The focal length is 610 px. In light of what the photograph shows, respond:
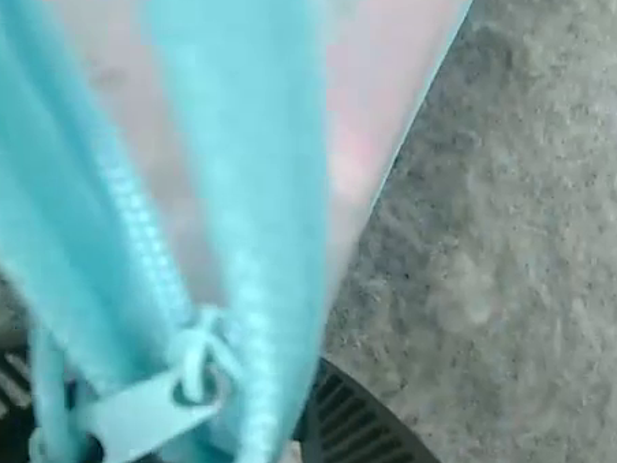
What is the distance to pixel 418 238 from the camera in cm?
22.0

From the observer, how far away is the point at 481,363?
0.220 metres

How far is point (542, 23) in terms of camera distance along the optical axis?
0.232 m

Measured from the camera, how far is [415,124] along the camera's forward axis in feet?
0.732

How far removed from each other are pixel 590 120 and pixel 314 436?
0.596ft

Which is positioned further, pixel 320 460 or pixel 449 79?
pixel 449 79

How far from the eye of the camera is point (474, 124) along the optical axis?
0.742 feet

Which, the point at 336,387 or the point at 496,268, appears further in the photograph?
the point at 496,268

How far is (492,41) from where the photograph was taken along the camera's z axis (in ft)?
0.751

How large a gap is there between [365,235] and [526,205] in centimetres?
6.1

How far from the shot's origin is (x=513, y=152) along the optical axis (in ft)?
0.747

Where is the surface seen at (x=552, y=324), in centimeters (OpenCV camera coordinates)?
(8.9, 3.4, 22.6)

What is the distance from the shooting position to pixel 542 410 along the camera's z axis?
0.223 m

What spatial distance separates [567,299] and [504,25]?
0.102m

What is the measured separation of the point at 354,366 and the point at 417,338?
25 mm

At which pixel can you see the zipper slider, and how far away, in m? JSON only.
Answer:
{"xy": [139, 414], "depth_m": 0.088}

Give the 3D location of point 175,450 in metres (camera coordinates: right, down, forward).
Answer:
(-0.021, 0.035, 0.097)
